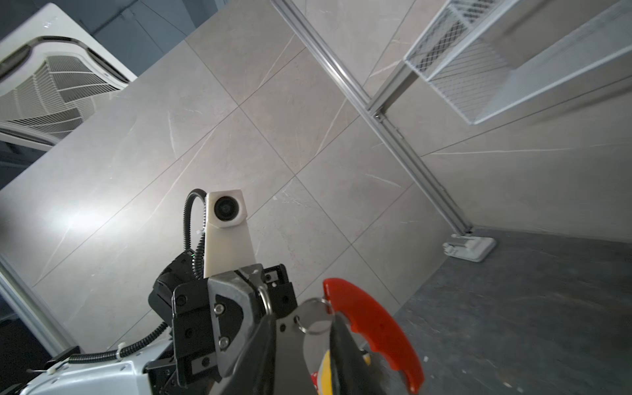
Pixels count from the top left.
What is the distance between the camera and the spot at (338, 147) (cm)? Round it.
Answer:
Around 67 cm
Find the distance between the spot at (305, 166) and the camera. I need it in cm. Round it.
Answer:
Around 66 cm
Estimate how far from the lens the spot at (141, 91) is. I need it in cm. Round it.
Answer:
Around 64 cm
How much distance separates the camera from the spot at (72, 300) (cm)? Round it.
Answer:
Around 60 cm
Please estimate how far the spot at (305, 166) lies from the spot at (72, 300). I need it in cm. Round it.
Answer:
Around 72 cm
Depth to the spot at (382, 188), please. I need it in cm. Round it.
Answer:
Around 67 cm
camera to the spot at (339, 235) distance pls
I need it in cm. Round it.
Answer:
Around 65 cm
